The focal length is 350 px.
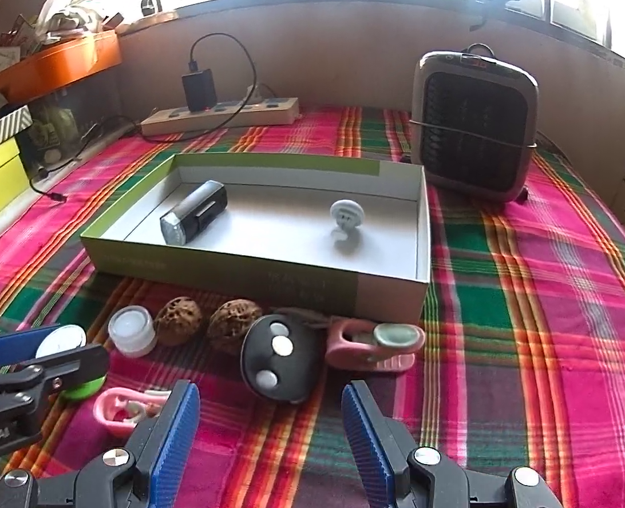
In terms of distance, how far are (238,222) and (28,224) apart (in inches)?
11.17

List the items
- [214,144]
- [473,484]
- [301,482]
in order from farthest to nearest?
[214,144], [301,482], [473,484]

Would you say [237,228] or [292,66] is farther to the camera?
[292,66]

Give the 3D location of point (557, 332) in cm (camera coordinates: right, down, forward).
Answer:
(16.4, 4.4, 18.7)

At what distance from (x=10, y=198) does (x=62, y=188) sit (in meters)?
0.128

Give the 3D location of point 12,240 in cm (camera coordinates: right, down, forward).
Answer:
(-34.4, -2.9, 30.0)

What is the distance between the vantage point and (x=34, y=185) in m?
0.437

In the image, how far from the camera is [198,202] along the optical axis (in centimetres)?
26.3

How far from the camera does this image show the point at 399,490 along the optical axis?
64mm

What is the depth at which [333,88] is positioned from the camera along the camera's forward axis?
564mm

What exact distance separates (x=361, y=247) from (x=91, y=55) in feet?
1.892

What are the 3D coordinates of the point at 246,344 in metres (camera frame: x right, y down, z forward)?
(-0.030, 0.042, 0.159)

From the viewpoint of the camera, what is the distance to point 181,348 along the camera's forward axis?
0.610 feet

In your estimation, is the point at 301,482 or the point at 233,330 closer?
the point at 301,482

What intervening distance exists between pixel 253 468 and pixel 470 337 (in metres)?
0.139

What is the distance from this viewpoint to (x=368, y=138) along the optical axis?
0.440 metres

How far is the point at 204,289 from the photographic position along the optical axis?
0.720 ft

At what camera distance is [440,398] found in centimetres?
15.9

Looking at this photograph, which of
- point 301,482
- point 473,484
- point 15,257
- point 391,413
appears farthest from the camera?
point 15,257

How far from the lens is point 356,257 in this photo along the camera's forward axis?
0.244m

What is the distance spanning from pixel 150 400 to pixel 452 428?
0.147 m

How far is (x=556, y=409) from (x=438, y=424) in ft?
0.247

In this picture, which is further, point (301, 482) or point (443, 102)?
point (443, 102)
